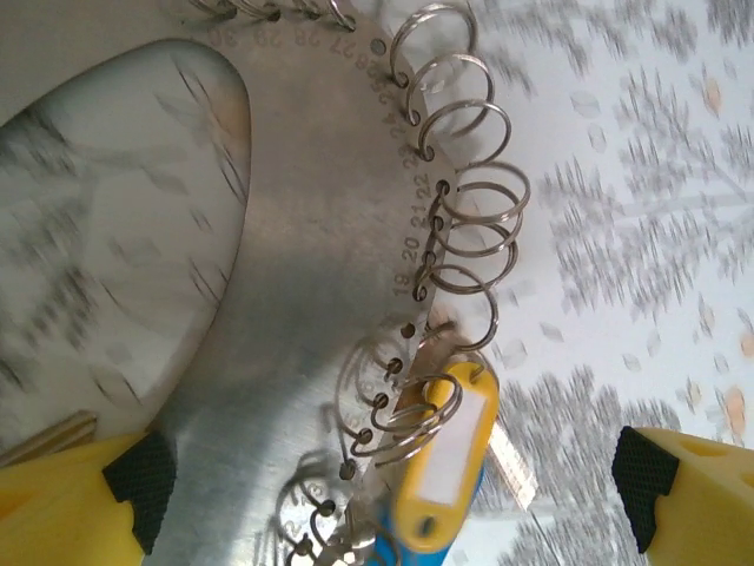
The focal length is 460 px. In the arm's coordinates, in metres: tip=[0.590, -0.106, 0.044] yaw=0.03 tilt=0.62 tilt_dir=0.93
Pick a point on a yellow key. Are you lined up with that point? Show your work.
Yellow key: pixel (448, 454)
Where the gripper would land, going straight down: (354, 425)
Gap right in the image ≈ 0.026 m
Gap up in the image ≈ -0.011 m
Image right, in the arm's axes = (cos(yaw), sin(yaw)) = (cos(0.03), sin(0.03)) = (1.000, 0.030)
Image up, in the arm's axes = (-sin(yaw), cos(yaw)) = (-0.030, 1.000)
Move = gap right × image right + gap up × image up = 0.026 × (1.000, 0.030) + (-0.011) × (-0.030, 1.000) = (0.026, -0.010) m
Goal = tip + move = (0.590, -0.106) + (0.026, -0.010) = (0.616, -0.116) m
Distance to move = √(0.026² + (-0.010)²) = 0.028 m
Lined up (within 0.02 m)? 0.028 ≥ 0.02, so no
